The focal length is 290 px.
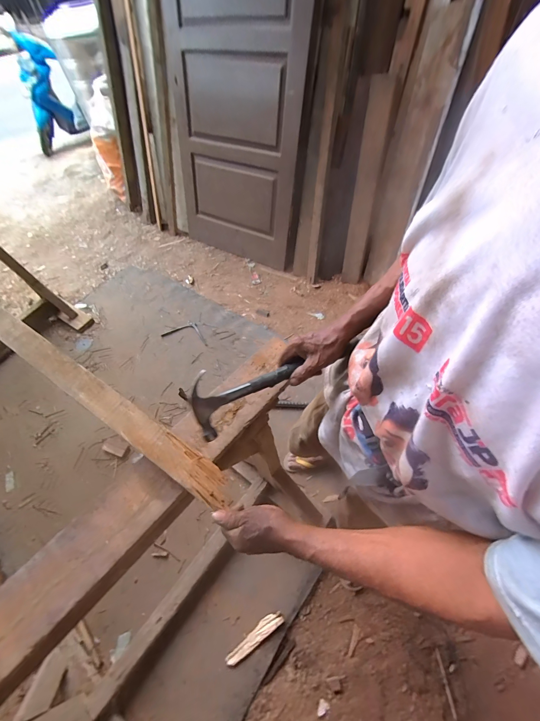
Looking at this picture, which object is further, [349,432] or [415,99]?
[415,99]

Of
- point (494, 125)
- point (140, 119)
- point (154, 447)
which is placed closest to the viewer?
point (494, 125)

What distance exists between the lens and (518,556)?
234mm

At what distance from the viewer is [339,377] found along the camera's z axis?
1.848 ft

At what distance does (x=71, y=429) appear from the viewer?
1.325 meters

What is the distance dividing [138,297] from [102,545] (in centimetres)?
164.8

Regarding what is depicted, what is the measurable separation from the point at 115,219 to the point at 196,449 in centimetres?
257.6

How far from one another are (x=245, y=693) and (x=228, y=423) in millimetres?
917

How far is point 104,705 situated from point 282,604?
21.63 inches

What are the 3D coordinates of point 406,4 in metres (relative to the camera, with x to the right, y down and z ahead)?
(0.469, -1.222, 0.981)

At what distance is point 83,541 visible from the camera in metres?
0.464

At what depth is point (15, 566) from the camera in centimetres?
105.1

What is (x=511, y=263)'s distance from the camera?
160mm

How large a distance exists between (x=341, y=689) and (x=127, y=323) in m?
1.808

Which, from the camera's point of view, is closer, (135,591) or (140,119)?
(135,591)

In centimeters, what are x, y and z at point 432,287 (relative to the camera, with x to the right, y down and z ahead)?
(12.6, -5.6, 22.1)

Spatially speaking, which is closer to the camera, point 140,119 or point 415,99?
point 415,99

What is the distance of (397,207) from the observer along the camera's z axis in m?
1.409

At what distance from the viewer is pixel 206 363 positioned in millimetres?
1503

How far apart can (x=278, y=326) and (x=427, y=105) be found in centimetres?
114.5

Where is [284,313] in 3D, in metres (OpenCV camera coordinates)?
(0.091, -0.282, 1.732)

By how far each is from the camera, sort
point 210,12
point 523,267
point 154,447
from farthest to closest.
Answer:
point 210,12, point 154,447, point 523,267

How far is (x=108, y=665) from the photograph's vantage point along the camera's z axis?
0.889 meters
